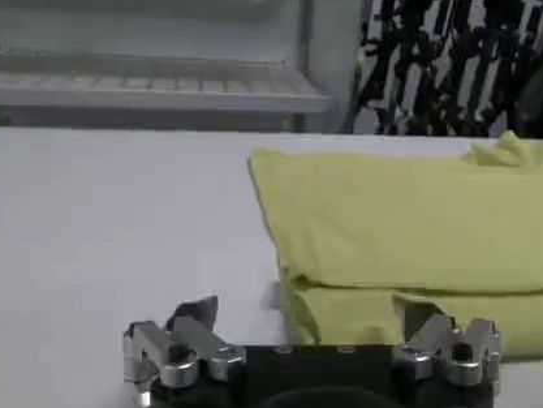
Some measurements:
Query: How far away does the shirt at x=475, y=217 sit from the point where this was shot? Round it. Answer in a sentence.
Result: Looking through the camera, the shirt at x=475, y=217 is about 39 centimeters away.
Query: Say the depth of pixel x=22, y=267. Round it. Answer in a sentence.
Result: In this image, the depth of pixel x=22, y=267 is roughly 28 centimeters.
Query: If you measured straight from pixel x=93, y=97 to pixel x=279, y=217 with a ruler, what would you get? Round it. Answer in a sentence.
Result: Measured in 3D, the distance from pixel x=93, y=97 to pixel x=279, y=217 is 71 centimeters.
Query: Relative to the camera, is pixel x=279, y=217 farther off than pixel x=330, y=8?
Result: No.
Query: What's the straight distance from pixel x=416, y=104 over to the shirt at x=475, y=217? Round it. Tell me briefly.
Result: Straight-line distance, pixel x=416, y=104 to the shirt at x=475, y=217: 77 centimeters.
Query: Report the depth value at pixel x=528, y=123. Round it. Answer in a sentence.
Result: The photo places pixel x=528, y=123 at a depth of 140 centimeters.
